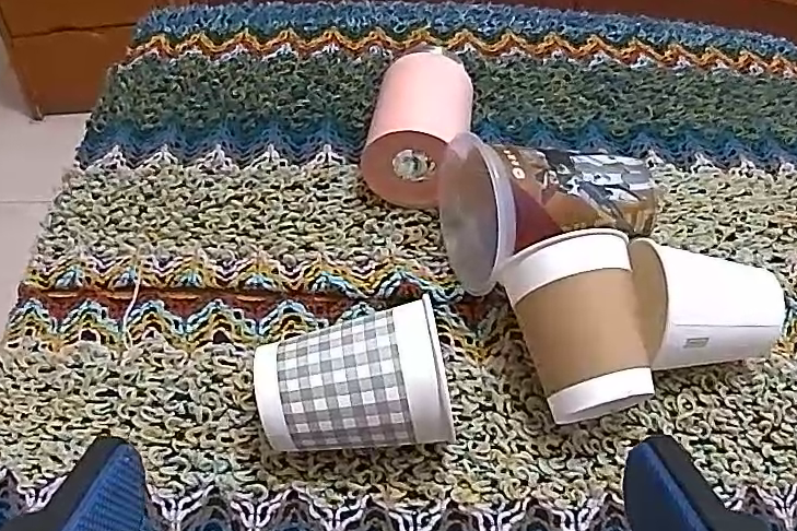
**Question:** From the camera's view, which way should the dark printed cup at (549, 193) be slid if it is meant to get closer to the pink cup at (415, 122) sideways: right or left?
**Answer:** left

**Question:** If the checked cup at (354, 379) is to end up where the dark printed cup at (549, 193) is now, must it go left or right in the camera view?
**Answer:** right

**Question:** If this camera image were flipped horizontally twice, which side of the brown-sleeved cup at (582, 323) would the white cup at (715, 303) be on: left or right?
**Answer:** right

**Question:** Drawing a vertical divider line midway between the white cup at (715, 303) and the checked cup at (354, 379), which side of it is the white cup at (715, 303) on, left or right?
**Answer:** right

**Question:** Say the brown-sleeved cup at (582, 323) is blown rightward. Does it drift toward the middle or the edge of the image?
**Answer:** the edge

